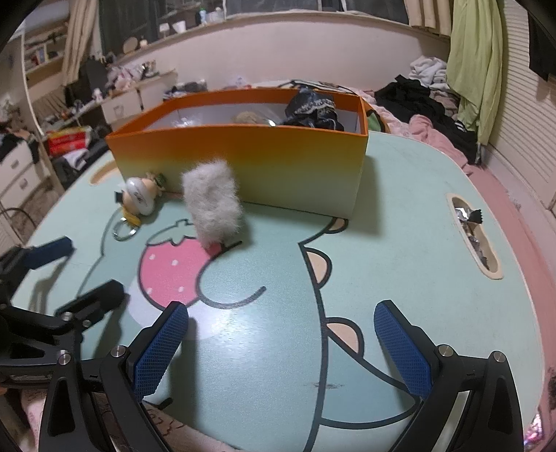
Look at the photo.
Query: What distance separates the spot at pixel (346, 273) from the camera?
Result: 130 mm.
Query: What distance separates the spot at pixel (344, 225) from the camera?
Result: 159 mm.
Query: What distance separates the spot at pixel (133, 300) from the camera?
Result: 118 mm.
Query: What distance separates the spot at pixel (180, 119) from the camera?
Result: 246 mm.
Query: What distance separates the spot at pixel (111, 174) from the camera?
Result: 261 mm.
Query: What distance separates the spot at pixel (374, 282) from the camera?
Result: 124 mm.
